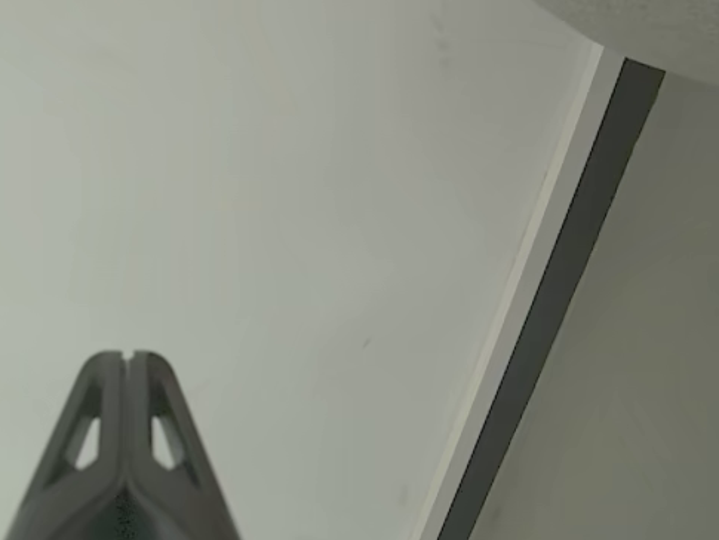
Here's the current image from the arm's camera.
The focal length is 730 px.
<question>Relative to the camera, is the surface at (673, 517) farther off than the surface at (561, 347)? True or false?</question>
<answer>False</answer>
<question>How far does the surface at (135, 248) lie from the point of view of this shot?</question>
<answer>64.5 centimeters</answer>
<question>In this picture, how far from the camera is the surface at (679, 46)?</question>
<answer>32.4 centimeters</answer>
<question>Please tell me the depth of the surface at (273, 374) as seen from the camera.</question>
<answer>75.1 centimeters</answer>
